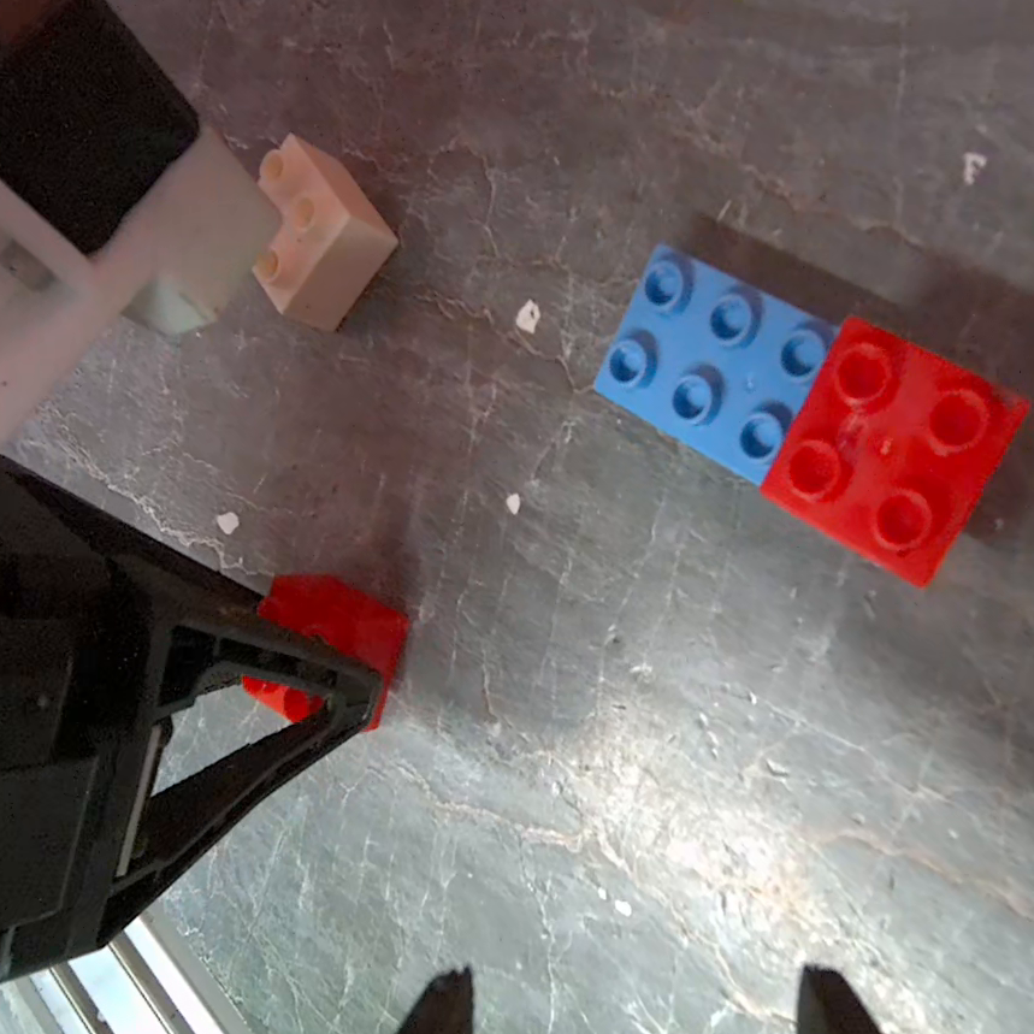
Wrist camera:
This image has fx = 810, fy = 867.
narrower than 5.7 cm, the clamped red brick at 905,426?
Yes.
